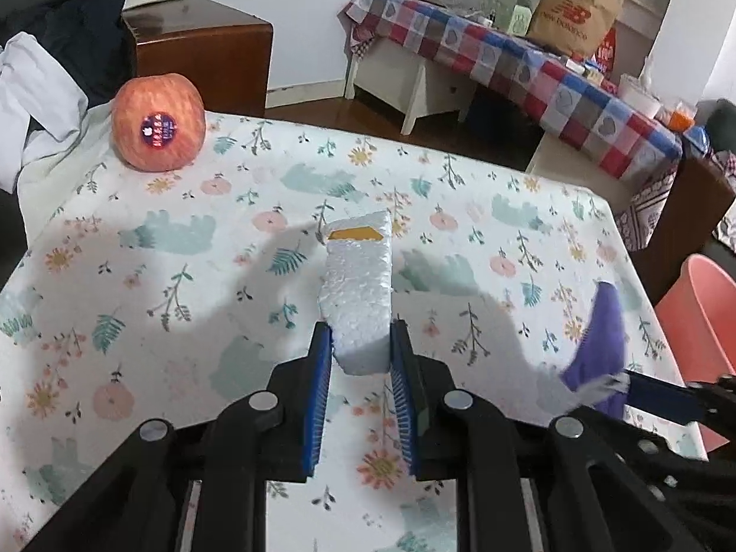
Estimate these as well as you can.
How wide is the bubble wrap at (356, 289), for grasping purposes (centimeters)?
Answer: Approximately 2.6 cm.
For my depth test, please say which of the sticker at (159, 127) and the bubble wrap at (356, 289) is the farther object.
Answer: The sticker.
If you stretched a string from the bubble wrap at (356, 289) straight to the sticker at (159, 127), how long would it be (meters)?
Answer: Approximately 0.193 m.
